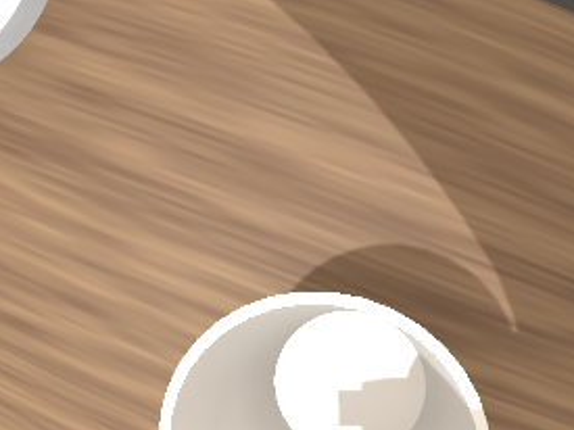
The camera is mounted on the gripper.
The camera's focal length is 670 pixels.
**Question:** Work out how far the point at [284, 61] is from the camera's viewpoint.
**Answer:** 242 millimeters

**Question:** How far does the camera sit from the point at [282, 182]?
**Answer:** 242 millimeters

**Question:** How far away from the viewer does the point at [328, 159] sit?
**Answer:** 239 millimeters

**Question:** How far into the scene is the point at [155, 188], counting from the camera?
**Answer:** 252 millimeters

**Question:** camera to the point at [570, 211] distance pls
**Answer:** 222 millimeters

